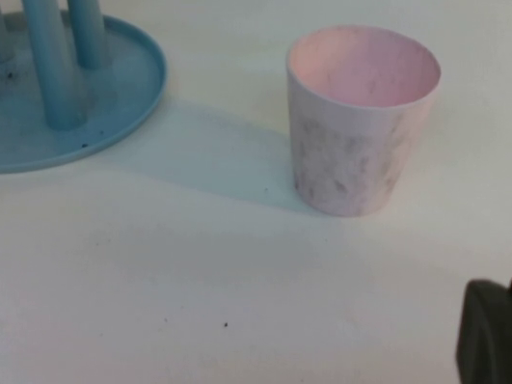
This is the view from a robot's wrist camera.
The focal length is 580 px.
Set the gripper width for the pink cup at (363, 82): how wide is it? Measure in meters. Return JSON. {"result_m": 0.069}
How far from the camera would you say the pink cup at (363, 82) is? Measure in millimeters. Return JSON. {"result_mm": 337}
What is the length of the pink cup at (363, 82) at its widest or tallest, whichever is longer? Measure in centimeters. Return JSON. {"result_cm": 10.7}
